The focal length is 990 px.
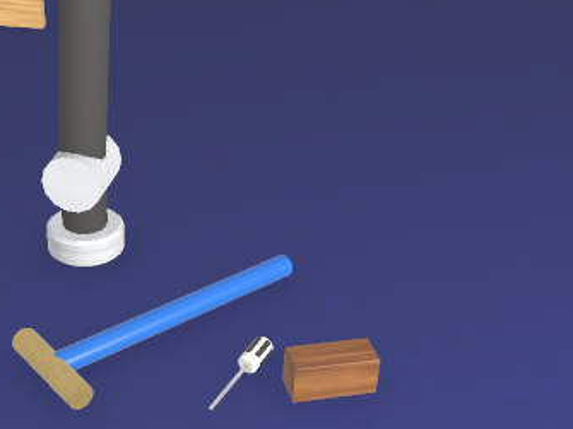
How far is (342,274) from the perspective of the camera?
114.8 cm

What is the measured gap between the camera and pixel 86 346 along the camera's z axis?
3.160ft

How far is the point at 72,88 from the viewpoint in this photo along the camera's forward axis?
1.03 m

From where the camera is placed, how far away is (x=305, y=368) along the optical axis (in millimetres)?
935

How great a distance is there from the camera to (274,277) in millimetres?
1109

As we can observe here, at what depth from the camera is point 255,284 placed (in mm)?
1092

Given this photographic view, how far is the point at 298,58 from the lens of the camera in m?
1.70

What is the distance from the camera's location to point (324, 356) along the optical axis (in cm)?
95.2

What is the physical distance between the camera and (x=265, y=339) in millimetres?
1000
